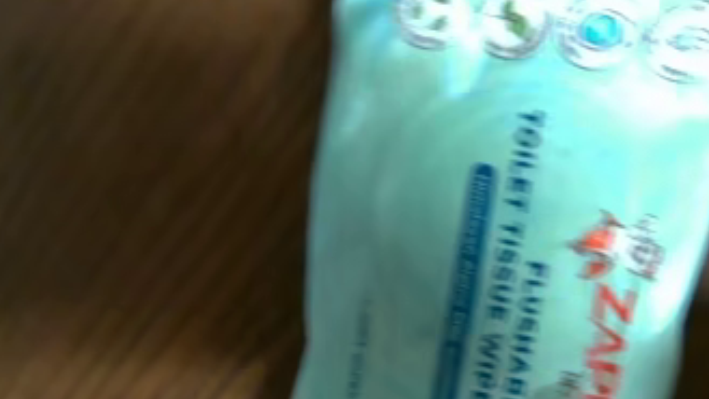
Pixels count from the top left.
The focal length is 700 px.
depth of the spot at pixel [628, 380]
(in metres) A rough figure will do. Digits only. 0.13
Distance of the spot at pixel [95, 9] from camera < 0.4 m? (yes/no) Yes
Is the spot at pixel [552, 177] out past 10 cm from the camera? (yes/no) Yes
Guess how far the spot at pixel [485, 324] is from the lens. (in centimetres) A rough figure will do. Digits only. 13
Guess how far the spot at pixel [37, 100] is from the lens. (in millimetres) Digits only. 161
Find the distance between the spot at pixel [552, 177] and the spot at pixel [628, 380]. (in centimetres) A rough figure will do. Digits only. 4
